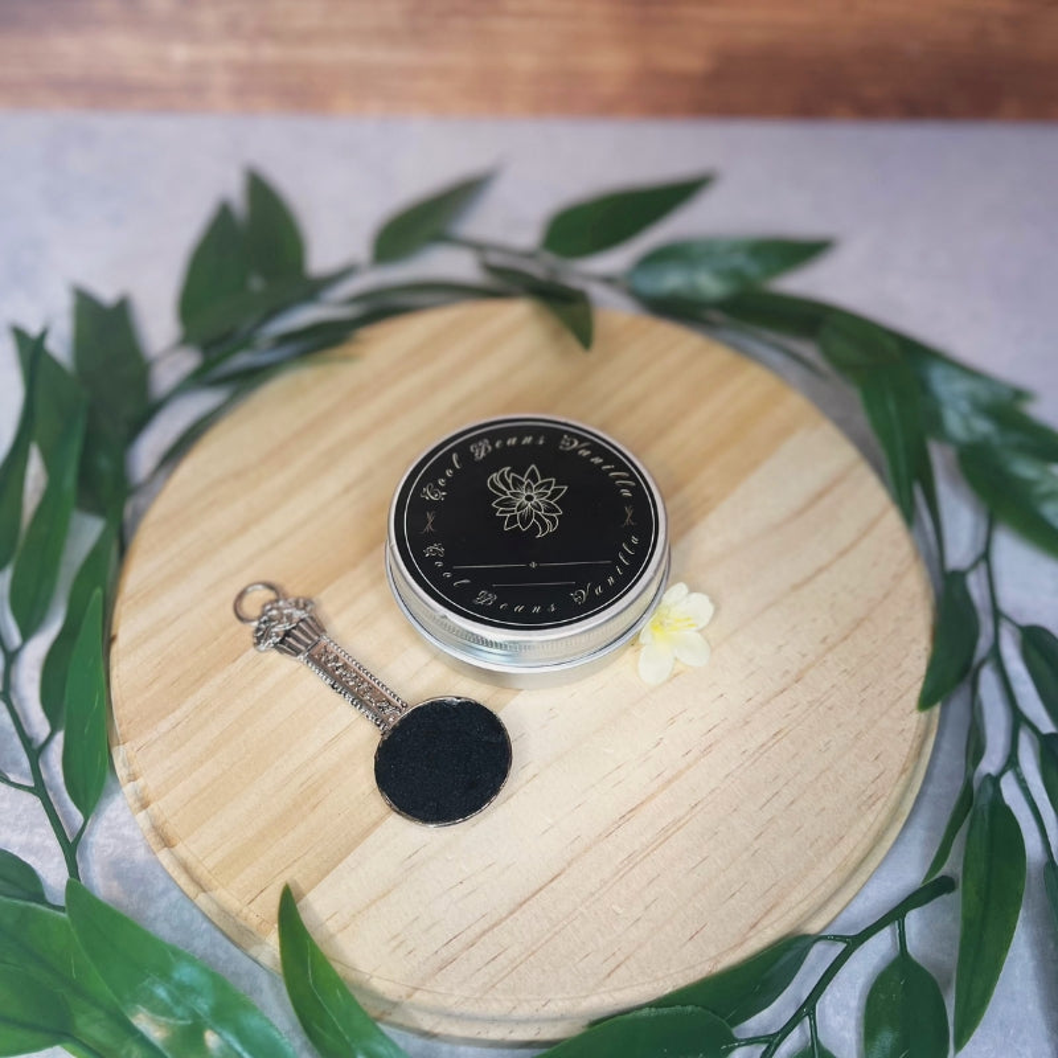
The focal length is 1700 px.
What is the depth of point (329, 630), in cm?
43.5
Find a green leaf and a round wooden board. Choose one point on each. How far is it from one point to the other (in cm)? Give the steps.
Green leaf: pixel (45, 536), depth ≈ 46.4 cm
Round wooden board: pixel (595, 758), depth ≈ 41.2 cm
Gap in the image plane ≈ 15.7 cm
Depth gap = 46.4 − 41.2 = 5.2 cm
Distance = √(gap in the image plane² + depth gap²) = √(15.7² + 5.2²) = 16.5 cm
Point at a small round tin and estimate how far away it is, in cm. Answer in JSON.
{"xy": [527, 548], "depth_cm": 42.2}
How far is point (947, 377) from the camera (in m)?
0.495
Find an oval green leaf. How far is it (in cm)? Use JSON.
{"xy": [985, 905], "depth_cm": 40.7}
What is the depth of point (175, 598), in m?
0.440
